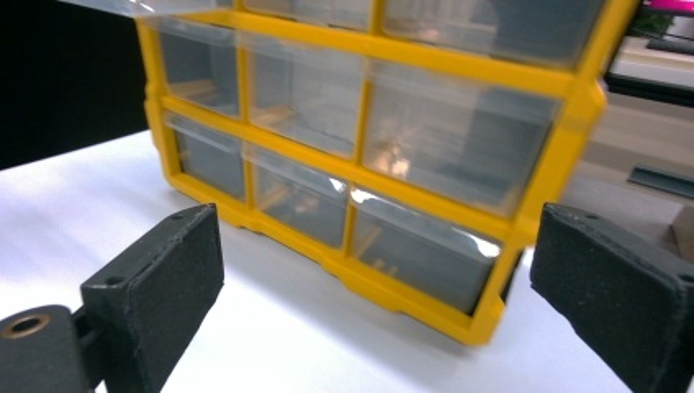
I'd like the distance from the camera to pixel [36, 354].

0.051 meters

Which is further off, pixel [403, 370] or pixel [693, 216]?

Pixel [693, 216]

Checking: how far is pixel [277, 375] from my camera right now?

0.252 meters

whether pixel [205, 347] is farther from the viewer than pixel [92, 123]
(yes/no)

No

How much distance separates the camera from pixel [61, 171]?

0.454 meters

